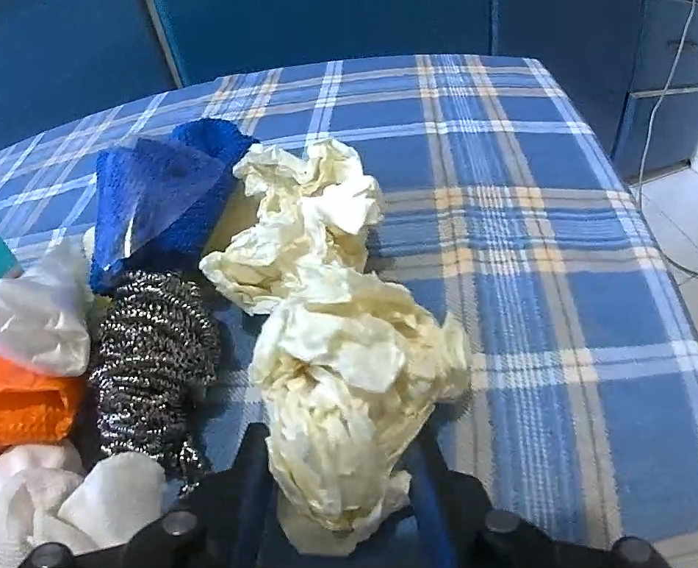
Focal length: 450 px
depth from camera for the surface at x=26, y=133
Measure in cm.

46.3 centimeters

Depth to the surface at x=258, y=78, please. Measure in cm.

32.5 centimeters

How far is the crumpled cream paper located at x=351, y=393 away from the surface at x=258, y=78? Measure in cm.

30.2 centimeters

Depth to the surface at x=421, y=363, please. Measure in cm.

10.7 centimeters

What depth would a depth sensor at the camera report for the crumpled cream paper located at x=351, y=393? Measure in cm.

9.9 centimeters

How far is the surface at x=352, y=549 from me, looking through this camera? Measure in cm.

10.5 centimeters

whether the surface at x=170, y=123 is farther from the viewer than the surface at x=660, y=549
True or false?

true

Tell me the distance from the camera to the surface at x=218, y=444. Measure in cm.

13.6 centimeters

